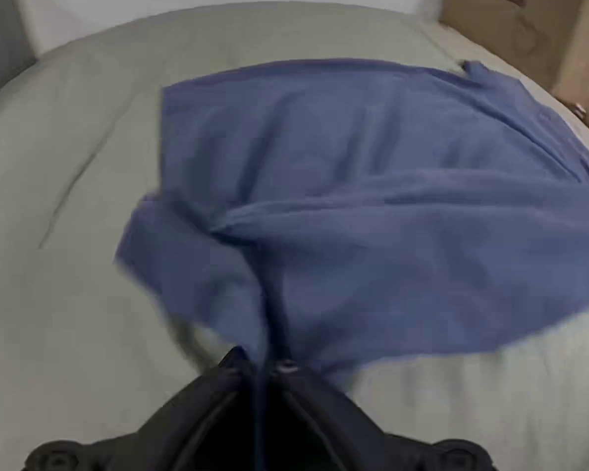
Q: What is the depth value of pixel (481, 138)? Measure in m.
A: approx. 0.242 m
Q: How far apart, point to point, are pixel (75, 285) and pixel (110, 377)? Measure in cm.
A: approx. 6.0 cm
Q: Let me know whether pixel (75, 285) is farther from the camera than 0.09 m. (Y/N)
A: Y
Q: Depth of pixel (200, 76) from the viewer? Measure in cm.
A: approx. 29.0 cm
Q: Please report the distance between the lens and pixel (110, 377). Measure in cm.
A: approx. 10.1 cm
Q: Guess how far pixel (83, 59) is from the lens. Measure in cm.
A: approx. 42.6 cm
